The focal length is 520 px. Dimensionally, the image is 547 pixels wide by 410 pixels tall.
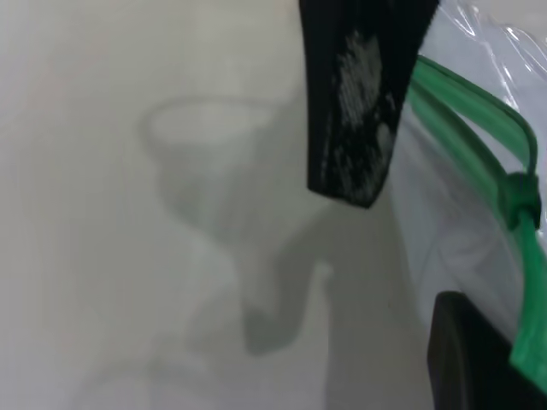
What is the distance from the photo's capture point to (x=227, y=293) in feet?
0.746

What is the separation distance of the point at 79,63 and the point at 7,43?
0.046 m

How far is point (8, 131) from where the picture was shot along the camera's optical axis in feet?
0.877

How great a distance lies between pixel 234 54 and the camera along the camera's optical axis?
310 millimetres

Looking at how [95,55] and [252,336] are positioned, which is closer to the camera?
[252,336]

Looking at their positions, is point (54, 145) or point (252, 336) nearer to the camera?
point (252, 336)

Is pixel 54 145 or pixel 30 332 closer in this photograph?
pixel 30 332

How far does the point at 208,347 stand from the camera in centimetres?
21.3

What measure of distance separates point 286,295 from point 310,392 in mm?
42

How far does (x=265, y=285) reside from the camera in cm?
23.1

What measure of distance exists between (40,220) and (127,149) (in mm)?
55

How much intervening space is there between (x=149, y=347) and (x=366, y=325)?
9.0cm

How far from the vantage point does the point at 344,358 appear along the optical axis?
214 millimetres

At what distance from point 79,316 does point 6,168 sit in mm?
89

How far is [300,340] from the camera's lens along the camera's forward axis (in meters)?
0.217

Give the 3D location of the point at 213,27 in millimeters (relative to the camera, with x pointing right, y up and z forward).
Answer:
(-40, 112, 320)

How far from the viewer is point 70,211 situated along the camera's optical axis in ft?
0.802

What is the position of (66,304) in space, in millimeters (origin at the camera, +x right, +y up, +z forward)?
(-88, -39, 219)

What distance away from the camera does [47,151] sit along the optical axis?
0.861 ft

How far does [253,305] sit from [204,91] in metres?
0.130

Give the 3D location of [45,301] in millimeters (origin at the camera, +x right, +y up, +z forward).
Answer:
(-97, -38, 219)
